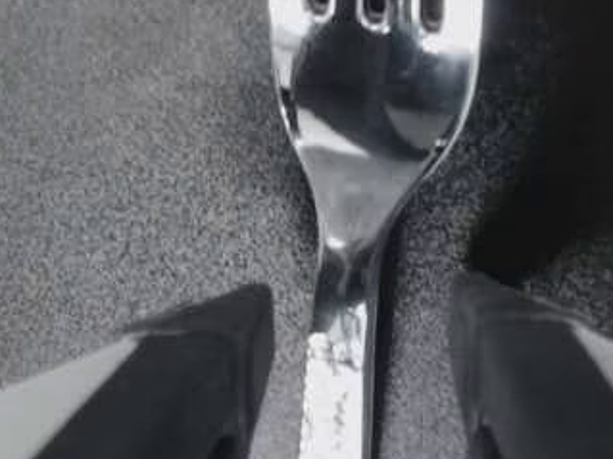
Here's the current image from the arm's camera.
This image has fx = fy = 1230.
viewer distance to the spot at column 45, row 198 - 170 millimetres
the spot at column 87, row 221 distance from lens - 170 millimetres
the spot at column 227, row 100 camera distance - 157 millimetres
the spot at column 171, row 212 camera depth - 166 millimetres
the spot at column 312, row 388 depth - 168 millimetres
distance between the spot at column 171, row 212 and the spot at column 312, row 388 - 31 millimetres
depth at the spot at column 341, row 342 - 163 millimetres
